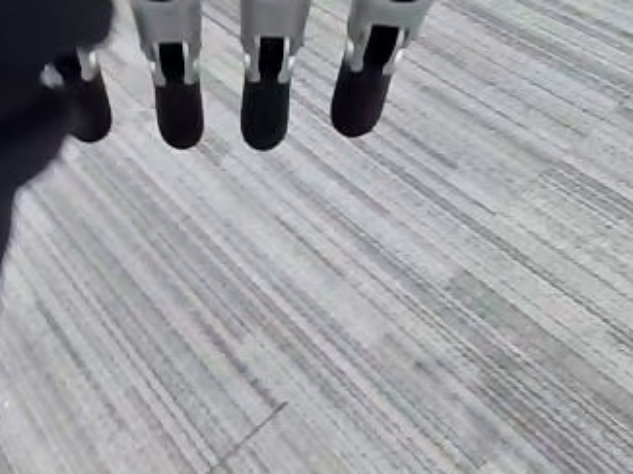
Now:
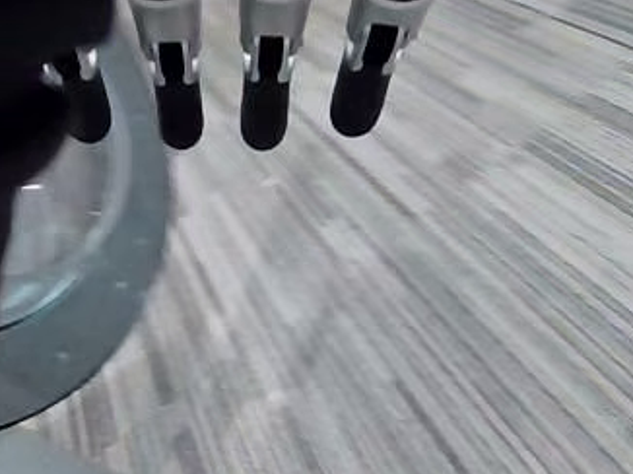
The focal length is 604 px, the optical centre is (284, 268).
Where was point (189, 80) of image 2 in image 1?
on the gripper
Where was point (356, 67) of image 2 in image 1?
on the gripper
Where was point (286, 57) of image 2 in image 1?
on the gripper
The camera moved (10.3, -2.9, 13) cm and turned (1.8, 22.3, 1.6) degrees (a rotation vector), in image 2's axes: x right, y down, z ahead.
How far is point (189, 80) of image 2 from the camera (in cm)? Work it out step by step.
Match in image 1: it moves with the camera, so can't triangulate
Estimated depth ≈ 16.2 cm
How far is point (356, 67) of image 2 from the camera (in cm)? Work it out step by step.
Match in image 1: it moves with the camera, so can't triangulate
Estimated depth ≈ 14.1 cm
